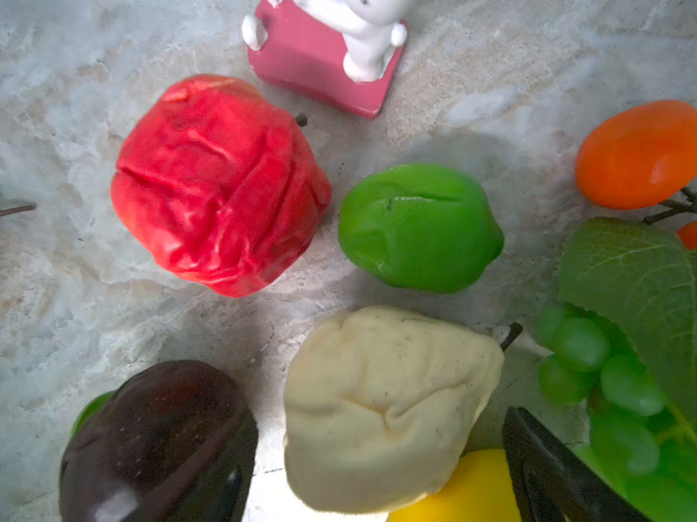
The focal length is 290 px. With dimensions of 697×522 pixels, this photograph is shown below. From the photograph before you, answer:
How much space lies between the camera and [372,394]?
0.091m

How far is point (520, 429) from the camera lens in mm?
79

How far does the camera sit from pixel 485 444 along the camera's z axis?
13.8cm

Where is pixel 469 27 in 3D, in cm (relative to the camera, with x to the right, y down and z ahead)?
(6.4, -11.4, 14.6)

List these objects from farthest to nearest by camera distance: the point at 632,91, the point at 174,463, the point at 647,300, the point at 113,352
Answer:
the point at 113,352
the point at 632,91
the point at 174,463
the point at 647,300

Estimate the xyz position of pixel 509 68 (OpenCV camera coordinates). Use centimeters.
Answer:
(8.3, -9.3, 14.2)

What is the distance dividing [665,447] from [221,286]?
0.167m

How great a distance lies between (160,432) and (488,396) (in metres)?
0.115

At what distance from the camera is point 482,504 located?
9.6 cm

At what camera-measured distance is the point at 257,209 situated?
0.100 m

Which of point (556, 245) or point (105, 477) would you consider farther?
point (556, 245)

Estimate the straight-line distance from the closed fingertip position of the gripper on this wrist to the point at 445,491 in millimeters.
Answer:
43

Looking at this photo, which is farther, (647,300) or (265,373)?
(265,373)

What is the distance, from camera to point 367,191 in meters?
0.114

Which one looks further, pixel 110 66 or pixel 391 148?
pixel 110 66

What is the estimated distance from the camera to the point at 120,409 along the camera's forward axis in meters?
0.112

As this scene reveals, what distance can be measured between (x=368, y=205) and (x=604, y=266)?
9.0 centimetres

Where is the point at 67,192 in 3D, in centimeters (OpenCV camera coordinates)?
(-15.0, -3.5, 17.6)

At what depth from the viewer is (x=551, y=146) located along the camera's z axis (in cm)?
13.8

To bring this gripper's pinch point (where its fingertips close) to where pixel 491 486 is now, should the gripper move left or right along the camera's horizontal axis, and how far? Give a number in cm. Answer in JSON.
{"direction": "right", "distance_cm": 4.2}

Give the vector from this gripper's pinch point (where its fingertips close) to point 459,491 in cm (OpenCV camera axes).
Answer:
(3.1, 3.0, 1.0)

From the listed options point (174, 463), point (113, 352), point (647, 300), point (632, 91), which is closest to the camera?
point (647, 300)

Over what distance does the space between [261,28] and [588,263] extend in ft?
0.569

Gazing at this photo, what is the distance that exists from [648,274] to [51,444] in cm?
28.2

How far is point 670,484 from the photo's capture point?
0.082 meters

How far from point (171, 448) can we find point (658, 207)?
0.227 meters

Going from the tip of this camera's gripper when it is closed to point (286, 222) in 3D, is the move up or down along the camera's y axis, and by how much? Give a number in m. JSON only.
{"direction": "up", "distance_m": 0.062}
